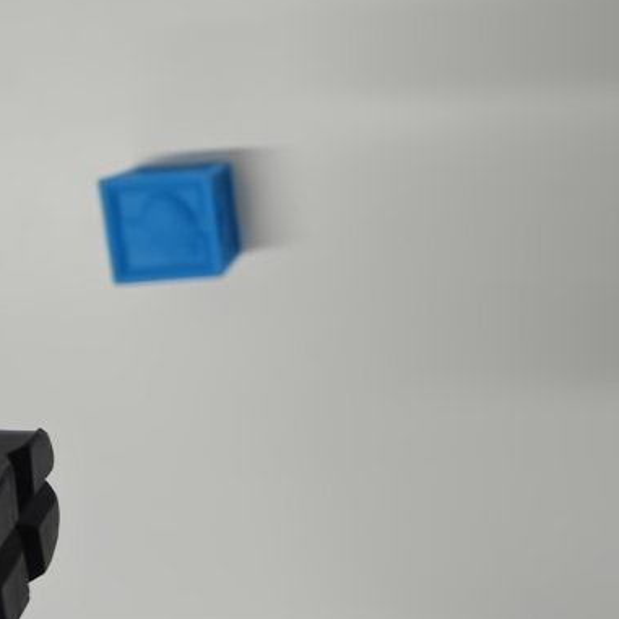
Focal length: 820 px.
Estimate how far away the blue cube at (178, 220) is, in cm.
41.3
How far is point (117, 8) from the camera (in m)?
0.43
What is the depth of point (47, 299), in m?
0.46
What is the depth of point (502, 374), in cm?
47.3
